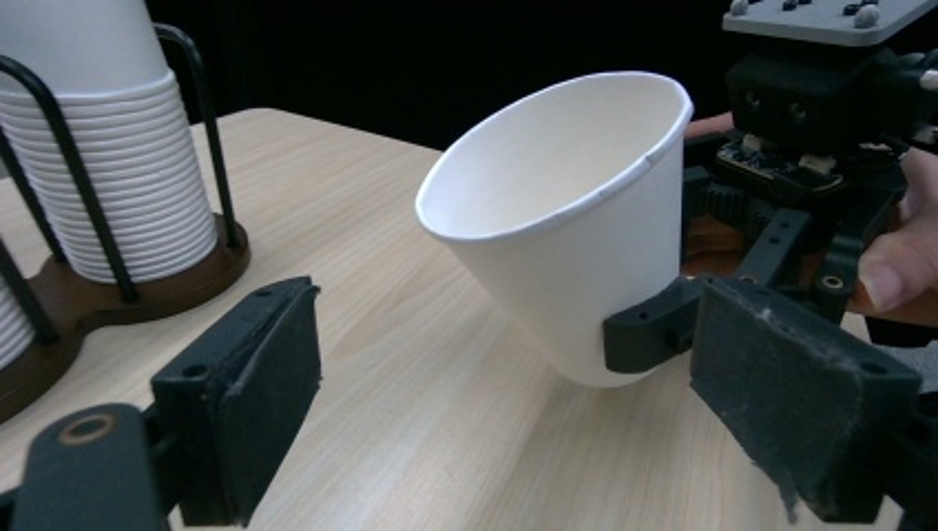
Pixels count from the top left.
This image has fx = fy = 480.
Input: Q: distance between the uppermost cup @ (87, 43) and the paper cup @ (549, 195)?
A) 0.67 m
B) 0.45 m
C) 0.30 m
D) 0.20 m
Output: D) 0.20 m
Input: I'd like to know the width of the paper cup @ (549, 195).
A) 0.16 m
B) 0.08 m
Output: B) 0.08 m
